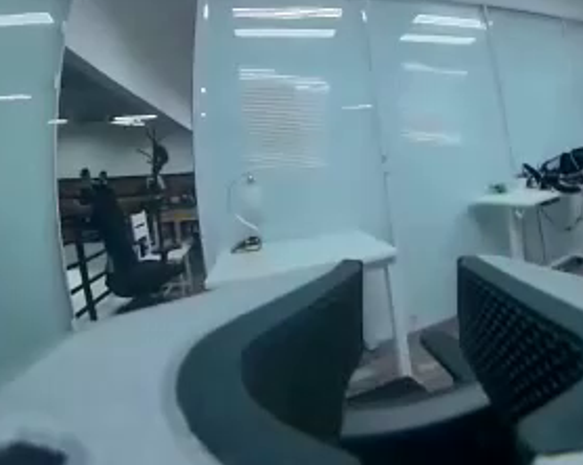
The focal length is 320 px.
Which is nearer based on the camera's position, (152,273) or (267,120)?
(267,120)

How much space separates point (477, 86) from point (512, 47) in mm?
573

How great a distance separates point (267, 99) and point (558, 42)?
2.644 meters

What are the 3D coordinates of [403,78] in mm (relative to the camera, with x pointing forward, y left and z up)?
(1805, -696, 984)

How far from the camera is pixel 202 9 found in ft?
5.598

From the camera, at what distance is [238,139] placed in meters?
1.865

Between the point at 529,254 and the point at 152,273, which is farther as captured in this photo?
the point at 152,273

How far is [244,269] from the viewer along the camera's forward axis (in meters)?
1.584

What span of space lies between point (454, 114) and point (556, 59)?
4.399 feet

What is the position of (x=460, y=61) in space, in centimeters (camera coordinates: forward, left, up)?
(179.0, -116.1, 117.6)

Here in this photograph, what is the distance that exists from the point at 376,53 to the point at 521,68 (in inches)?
51.03

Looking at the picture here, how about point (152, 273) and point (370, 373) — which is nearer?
point (370, 373)

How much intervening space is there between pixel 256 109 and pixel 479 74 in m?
1.617

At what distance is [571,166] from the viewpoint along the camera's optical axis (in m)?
1.516

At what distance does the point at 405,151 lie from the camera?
189.4 cm

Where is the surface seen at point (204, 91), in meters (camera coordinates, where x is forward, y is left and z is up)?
(1.814, 0.552, 0.783)

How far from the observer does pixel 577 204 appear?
6.237ft

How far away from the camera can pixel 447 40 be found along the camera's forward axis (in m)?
1.758

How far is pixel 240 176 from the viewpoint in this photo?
6.237ft

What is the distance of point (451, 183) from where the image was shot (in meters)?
1.949

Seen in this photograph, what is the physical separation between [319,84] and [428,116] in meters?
0.764
